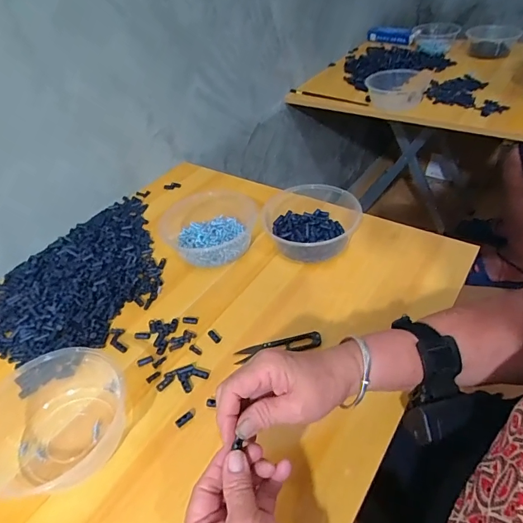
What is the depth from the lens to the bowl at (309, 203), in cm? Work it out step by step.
Edge pixels: (262, 216), (362, 216)
True size across the view ≈ 15.2 cm
Size in pixels = 362 − 262 = 100 px
Focal length ≈ 400 px
Distance = focal length × true size / size in pixels = 400 × 15.2 / 100 = 60.8 cm
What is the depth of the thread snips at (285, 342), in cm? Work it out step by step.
Edge pixels: (234, 355), (321, 336)
True size across the view ≈ 10.4 cm
Size in pixels = √((321 − 234)² + (355 − 336)²) = 89 px
Distance = focal length × true size / size in pixels = 400 × 10.4 / 89 = 46.7 cm
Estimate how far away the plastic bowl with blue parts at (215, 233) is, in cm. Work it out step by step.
Edge pixels: (158, 225), (255, 225)
True size across the view ≈ 14.8 cm
Size in pixels = 255 − 158 = 97 px
Distance = focal length × true size / size in pixels = 400 × 14.8 / 97 = 61.0 cm
